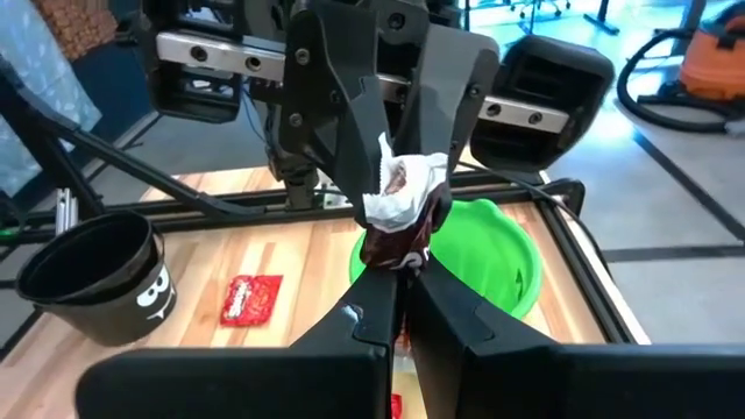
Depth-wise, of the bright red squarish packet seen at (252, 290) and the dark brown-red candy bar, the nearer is the dark brown-red candy bar.
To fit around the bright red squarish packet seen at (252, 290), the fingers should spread 2.7 inches.
